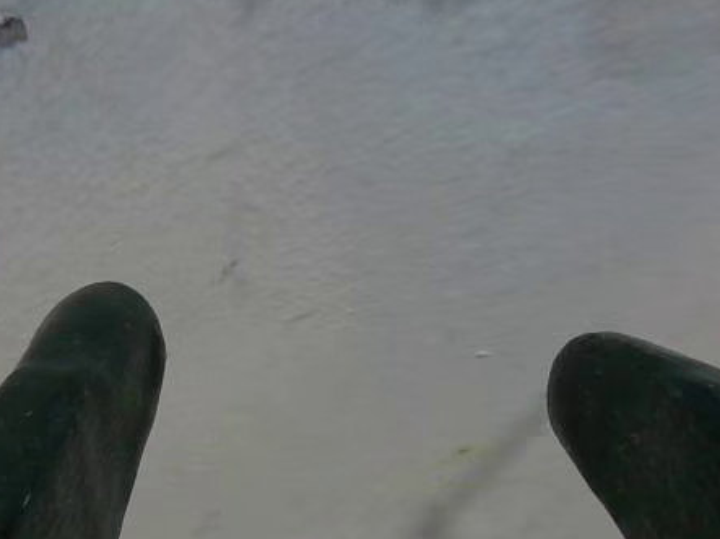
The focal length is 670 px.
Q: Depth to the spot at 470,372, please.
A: About 23.8 centimeters from the camera.
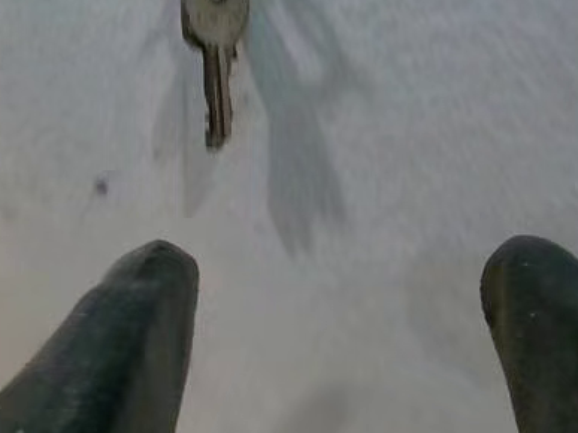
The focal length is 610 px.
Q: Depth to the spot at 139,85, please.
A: About 19.6 centimeters from the camera.
